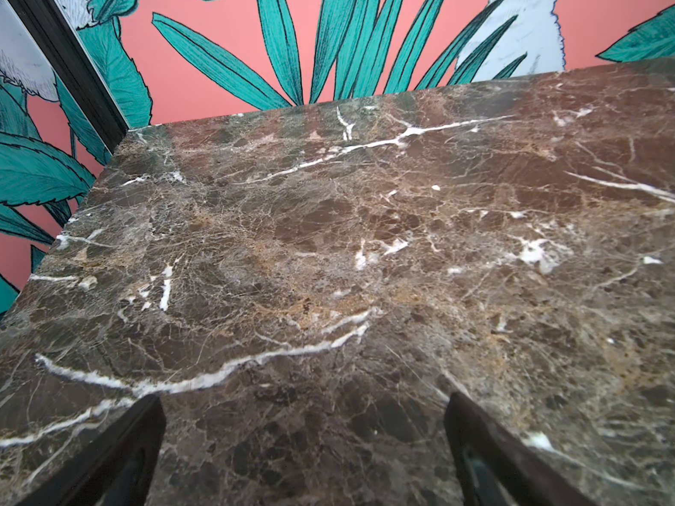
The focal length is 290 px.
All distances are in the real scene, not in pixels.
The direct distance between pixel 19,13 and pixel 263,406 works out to 45.1 cm.
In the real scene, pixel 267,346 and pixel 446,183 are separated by 19.6 cm, point to point.
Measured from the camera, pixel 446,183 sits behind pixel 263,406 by 10.4 cm.
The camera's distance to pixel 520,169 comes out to 27.2 cm.
